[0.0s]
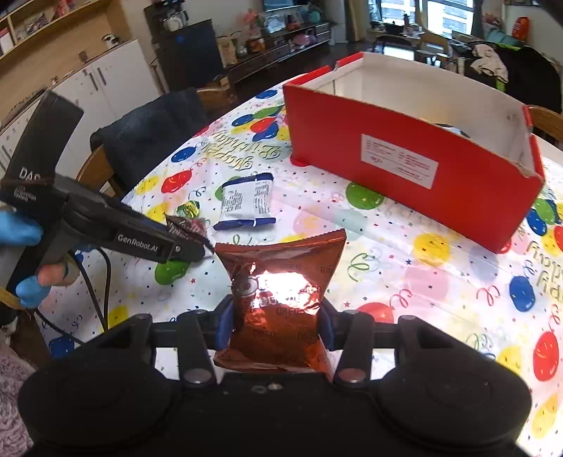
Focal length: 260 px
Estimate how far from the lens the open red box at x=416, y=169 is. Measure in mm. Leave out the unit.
217
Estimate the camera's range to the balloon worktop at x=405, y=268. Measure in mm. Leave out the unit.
218
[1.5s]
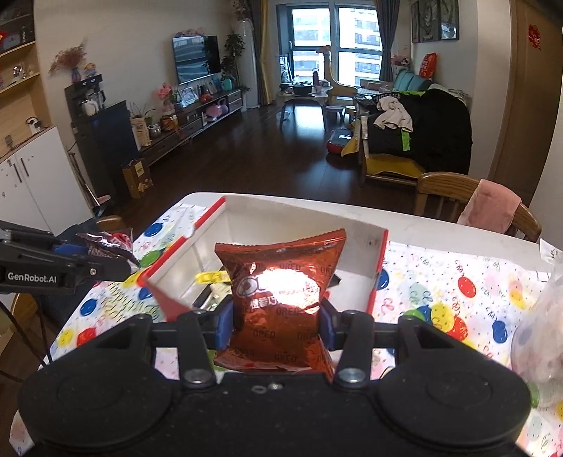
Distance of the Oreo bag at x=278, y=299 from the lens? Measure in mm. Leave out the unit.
129
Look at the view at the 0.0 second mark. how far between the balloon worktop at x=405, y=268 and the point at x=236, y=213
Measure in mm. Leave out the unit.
175
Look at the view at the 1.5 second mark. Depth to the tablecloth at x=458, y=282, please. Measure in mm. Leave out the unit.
385
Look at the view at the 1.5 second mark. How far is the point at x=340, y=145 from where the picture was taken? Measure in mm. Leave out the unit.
2440
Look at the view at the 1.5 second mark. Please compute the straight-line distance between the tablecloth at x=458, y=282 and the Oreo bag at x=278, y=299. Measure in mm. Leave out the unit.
417
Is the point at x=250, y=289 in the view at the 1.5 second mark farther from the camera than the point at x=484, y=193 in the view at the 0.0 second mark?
nope
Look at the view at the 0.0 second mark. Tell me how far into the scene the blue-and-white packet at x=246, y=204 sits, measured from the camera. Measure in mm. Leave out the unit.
274
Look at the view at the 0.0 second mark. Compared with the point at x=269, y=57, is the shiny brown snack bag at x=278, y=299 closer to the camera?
yep
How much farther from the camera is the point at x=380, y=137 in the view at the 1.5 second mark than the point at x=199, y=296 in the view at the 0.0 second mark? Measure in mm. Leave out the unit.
1383
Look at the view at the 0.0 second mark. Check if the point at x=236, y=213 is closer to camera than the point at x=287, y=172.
yep
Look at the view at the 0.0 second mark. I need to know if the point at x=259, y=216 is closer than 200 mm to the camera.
nope
